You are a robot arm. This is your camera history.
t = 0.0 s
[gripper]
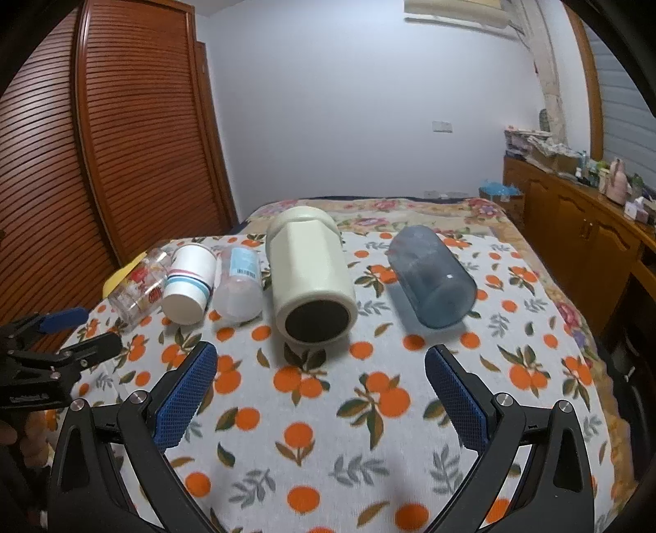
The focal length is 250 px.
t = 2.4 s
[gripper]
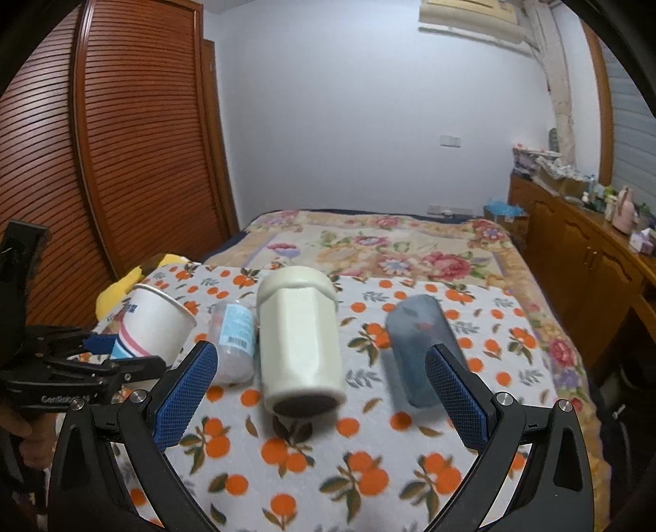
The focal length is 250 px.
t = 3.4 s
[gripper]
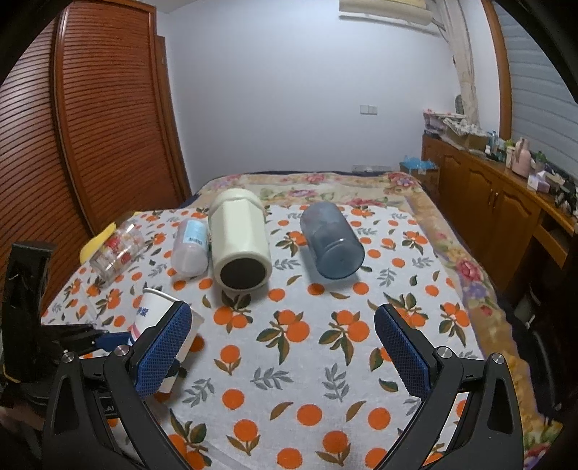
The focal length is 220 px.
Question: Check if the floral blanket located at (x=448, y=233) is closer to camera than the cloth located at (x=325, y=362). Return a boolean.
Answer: False

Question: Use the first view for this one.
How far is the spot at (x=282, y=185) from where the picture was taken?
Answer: Its depth is about 2200 mm.

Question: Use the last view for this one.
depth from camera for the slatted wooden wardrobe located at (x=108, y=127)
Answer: The camera is 691 mm from the slatted wooden wardrobe located at (x=108, y=127).

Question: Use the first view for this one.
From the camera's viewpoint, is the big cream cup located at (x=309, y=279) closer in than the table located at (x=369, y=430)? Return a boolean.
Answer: False

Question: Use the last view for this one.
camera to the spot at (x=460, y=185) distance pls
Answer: The spot at (x=460, y=185) sits about 1225 mm away.

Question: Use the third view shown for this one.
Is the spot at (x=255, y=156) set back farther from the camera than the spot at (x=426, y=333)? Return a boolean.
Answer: True

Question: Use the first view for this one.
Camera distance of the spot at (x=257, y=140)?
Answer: Somewhere near 1983 mm.

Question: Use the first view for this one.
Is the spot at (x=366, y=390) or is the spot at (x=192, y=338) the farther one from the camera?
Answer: It's the spot at (x=192, y=338).

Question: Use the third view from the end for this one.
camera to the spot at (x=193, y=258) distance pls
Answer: Maybe 278 mm.

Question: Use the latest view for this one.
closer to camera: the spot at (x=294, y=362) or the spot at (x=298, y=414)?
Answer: The nearer one is the spot at (x=298, y=414).

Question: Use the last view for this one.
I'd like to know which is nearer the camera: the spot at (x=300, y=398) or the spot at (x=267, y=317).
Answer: I'd say the spot at (x=300, y=398).

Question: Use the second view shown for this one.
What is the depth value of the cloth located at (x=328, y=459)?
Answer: 170 mm from the camera.

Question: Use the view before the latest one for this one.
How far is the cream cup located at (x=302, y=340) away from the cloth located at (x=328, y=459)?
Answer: Looks like 109 mm.

